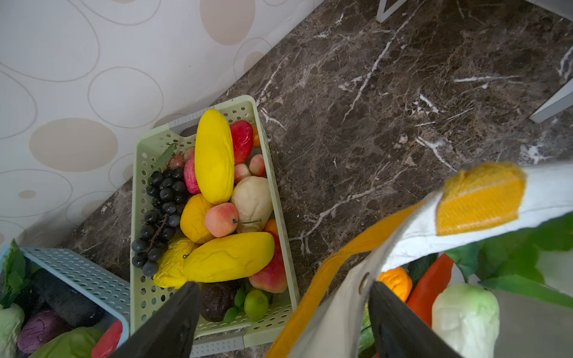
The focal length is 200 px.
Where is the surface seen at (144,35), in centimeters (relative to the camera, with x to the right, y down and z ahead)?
(-20.6, -19.8, 29.5)

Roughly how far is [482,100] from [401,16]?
20.5 cm

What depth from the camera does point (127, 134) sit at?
375 millimetres

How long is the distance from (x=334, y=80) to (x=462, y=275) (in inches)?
12.72

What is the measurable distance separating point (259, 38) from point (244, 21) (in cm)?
4.6

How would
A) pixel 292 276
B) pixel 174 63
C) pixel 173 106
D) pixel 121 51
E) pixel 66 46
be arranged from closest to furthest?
1. pixel 292 276
2. pixel 66 46
3. pixel 121 51
4. pixel 174 63
5. pixel 173 106

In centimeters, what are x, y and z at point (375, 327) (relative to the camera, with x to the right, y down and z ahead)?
(4.1, 6.2, 8.8)

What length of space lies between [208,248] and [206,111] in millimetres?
172

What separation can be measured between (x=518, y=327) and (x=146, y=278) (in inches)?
17.52

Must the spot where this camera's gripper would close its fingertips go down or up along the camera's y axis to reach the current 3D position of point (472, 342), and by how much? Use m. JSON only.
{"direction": "down", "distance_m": 0.083}

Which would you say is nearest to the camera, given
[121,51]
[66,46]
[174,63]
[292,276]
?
[292,276]

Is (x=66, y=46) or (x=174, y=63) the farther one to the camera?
(x=174, y=63)

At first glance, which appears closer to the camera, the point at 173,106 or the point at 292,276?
the point at 292,276

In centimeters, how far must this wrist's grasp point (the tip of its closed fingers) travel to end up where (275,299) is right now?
21.4

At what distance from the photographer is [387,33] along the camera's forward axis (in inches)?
14.61

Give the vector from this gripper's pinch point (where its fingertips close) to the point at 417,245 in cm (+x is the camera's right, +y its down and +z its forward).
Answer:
(7.2, -1.7, 1.3)

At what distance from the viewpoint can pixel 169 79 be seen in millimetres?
358

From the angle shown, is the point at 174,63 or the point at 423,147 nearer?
the point at 423,147

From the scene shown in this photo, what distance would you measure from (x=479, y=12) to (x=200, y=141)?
0.503 meters

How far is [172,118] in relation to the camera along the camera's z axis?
1.342 feet

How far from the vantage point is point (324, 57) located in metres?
0.389

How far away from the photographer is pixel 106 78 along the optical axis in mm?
301

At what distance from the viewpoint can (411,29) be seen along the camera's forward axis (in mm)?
362

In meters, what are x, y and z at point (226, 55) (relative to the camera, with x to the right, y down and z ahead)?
(-0.114, -0.227, 0.395)

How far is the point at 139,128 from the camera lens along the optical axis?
0.381m

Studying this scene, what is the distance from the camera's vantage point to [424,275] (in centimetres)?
22.7

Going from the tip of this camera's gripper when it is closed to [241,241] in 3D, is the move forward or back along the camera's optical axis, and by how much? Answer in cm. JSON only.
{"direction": "forward", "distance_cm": 14.5}
